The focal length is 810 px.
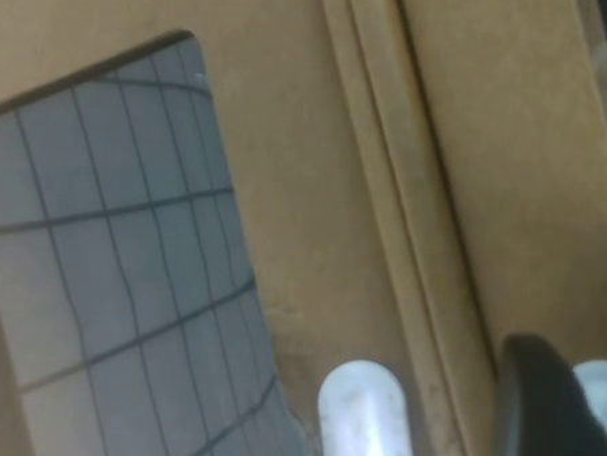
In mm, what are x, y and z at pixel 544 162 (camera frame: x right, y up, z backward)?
(36, 10, -123)

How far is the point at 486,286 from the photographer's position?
0.126 metres

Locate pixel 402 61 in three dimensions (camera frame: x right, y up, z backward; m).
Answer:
(0.015, 0.026, -0.126)

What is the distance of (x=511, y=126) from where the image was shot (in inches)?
4.85

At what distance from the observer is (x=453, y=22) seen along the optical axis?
4.86 inches

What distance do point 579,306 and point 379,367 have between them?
0.033 m

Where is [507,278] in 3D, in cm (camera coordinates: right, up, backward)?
(3.2, -0.8, -12.6)

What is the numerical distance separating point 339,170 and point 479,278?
1.10 inches

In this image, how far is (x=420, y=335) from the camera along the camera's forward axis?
0.422ft

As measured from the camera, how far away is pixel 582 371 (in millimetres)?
120

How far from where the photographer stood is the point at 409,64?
0.418 feet

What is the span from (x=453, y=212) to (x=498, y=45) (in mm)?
26

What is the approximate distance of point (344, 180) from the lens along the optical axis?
131 mm

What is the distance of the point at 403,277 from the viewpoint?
129 millimetres

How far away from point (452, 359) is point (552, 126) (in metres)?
0.039

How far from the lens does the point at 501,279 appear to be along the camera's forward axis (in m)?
0.126
